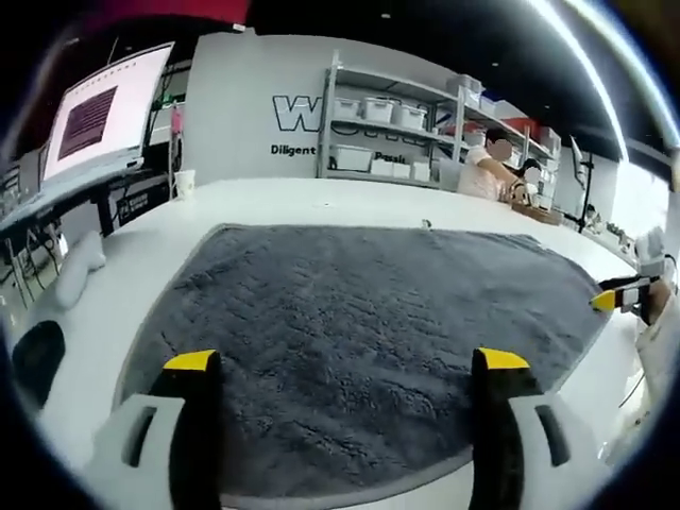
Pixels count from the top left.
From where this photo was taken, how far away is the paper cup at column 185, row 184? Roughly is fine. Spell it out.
fifty-one centimetres
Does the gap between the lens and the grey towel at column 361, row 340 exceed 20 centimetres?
no
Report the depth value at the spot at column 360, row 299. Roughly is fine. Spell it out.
nineteen centimetres
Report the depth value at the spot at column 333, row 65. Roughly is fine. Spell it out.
one hundred fifty-nine centimetres
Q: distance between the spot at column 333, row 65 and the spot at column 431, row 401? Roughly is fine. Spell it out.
two hundred forty-two centimetres
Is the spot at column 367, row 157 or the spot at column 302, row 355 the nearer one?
the spot at column 302, row 355
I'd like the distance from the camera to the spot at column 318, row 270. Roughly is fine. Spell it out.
twenty-two centimetres
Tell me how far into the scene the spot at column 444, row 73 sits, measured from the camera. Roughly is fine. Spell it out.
two hundred twenty-seven centimetres
